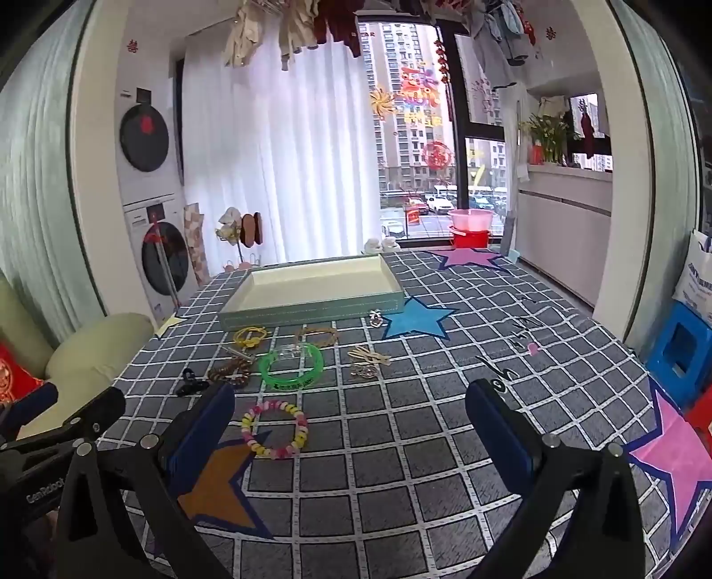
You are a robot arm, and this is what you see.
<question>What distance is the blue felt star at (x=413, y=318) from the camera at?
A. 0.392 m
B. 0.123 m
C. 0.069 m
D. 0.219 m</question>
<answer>A. 0.392 m</answer>
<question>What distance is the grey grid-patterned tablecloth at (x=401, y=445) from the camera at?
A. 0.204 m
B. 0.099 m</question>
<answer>A. 0.204 m</answer>
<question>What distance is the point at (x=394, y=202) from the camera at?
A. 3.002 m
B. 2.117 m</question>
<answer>B. 2.117 m</answer>
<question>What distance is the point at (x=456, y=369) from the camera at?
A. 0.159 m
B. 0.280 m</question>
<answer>B. 0.280 m</answer>
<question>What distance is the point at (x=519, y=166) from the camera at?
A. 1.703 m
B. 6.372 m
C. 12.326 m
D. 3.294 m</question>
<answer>A. 1.703 m</answer>
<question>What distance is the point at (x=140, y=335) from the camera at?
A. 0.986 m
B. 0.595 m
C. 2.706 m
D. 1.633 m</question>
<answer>B. 0.595 m</answer>
